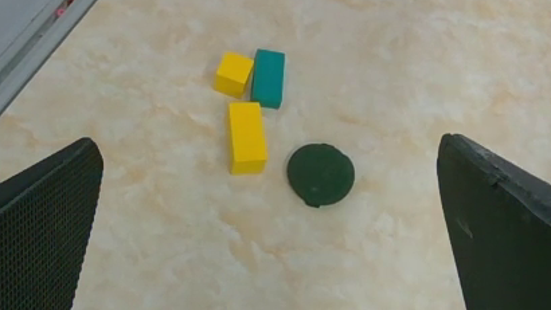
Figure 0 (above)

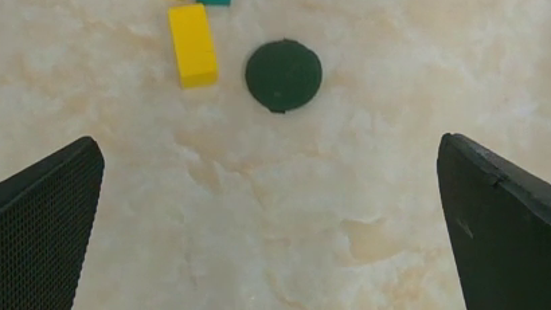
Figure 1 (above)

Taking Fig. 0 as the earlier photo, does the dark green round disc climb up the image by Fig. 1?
yes

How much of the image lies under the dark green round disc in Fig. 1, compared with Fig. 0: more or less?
more

